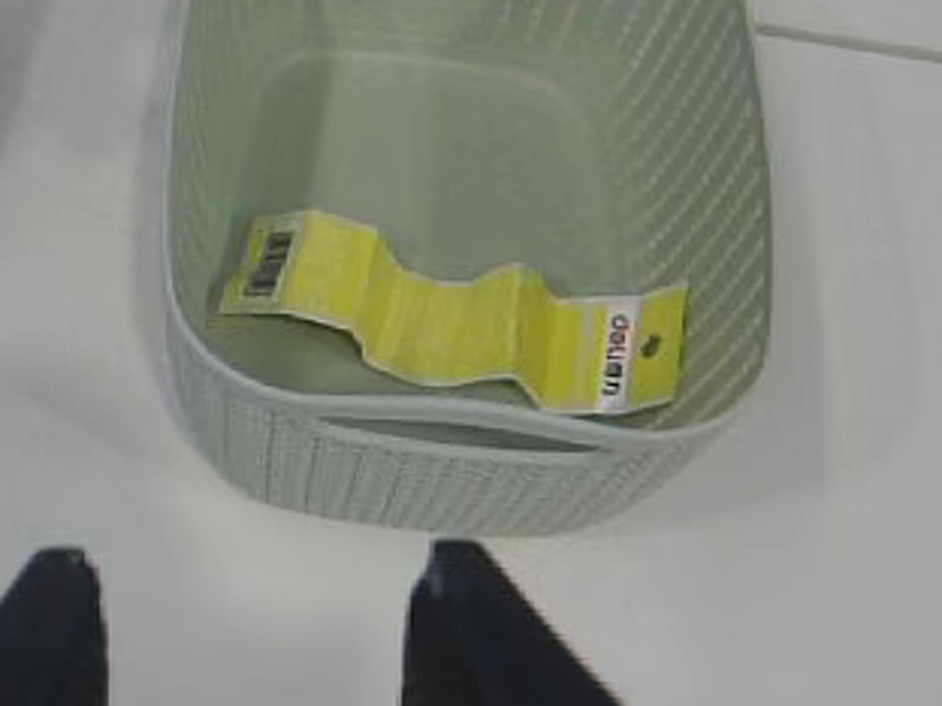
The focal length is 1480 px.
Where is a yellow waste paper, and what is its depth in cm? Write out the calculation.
Location: (590, 357)
Edges: (239, 272), (677, 360)
Span in pixels = sqrt((677 - 239)**2 + (360 - 272)**2) = 447 px
Physical span ~ 12.9 cm
Depth = focal length * physical span / span in pixels = 1480 * 12.9 / 447 = 42.7 cm
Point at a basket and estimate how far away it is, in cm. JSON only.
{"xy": [481, 61], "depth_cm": 51.1}
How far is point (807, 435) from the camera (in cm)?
44.3
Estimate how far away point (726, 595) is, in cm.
41.3
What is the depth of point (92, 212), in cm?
47.3
